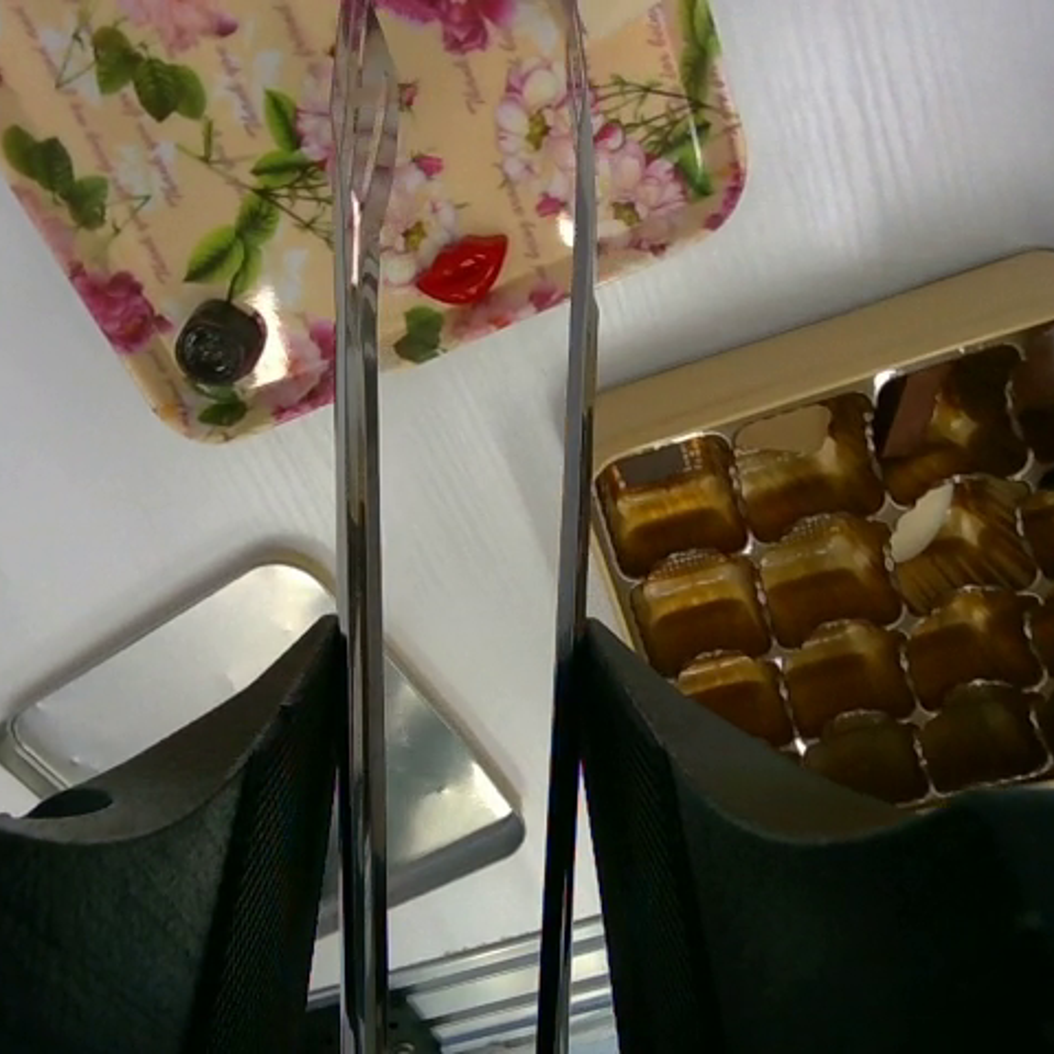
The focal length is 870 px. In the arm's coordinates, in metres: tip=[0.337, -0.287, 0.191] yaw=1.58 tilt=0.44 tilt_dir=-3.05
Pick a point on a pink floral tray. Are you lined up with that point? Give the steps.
Pink floral tray: at (157, 130)
Where the gripper would land: (481, 376)
Error right in the image ≈ -0.103 m
Error up in the image ≈ 0.080 m
Image right, in the arm's axes = (cos(yaw), sin(yaw)) = (cos(1.58), sin(1.58)) = (-0.009, 1.000)
Image up, in the arm's axes = (-sin(yaw), cos(yaw)) = (-1.000, -0.009)
Move = error right · image right + error up · image up = -0.103 · (-0.009, 1.000) + 0.080 · (-1.000, -0.009) = (-0.079, -0.104) m
Goal = tip + move = (0.337, -0.287) + (-0.079, -0.104) = (0.258, -0.391) m
Distance to move = √((-0.079)² + (-0.104)²) = 0.131 m
Lined up (within 0.02 m)? 0.131 ≥ 0.02, so no
